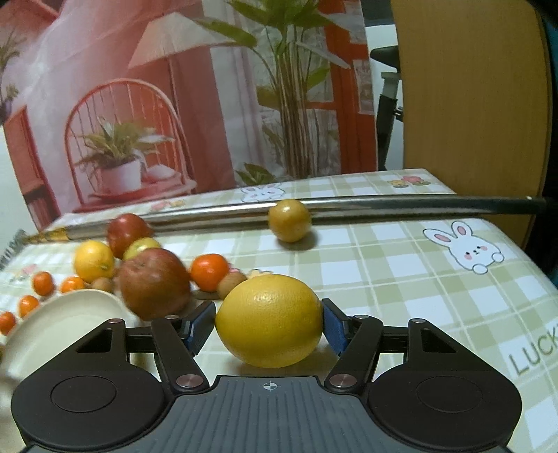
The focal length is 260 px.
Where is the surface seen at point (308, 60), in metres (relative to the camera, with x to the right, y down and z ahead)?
(0.094, -0.437, 0.503)

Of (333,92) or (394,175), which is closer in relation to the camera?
(394,175)

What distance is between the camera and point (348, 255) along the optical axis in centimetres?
25.4

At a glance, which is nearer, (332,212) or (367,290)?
(367,290)

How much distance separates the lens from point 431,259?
223 millimetres

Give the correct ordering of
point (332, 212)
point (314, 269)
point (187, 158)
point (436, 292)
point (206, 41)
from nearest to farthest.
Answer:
1. point (436, 292)
2. point (314, 269)
3. point (332, 212)
4. point (206, 41)
5. point (187, 158)

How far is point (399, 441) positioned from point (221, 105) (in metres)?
0.673

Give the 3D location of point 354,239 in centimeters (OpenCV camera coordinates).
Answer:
(9.3, -0.5, 27.6)

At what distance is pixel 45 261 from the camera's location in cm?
35.2

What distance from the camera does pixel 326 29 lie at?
45.7cm

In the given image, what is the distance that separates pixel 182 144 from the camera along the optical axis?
24.60 inches

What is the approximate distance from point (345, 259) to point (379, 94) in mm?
794

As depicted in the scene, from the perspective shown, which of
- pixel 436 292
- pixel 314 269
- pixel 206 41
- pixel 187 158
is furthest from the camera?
pixel 187 158

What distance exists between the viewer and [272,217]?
10.91 inches

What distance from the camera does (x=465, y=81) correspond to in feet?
0.878

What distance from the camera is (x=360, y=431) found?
0.130 feet

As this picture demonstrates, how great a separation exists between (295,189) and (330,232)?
156 mm

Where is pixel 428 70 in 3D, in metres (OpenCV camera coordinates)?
(0.284, -0.309, 0.321)

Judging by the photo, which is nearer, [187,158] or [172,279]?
[172,279]

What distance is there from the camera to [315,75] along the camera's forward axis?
0.525 m

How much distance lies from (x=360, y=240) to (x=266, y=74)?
19.18 inches

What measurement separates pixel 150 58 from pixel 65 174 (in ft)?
1.509

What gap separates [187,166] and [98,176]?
0.988 ft
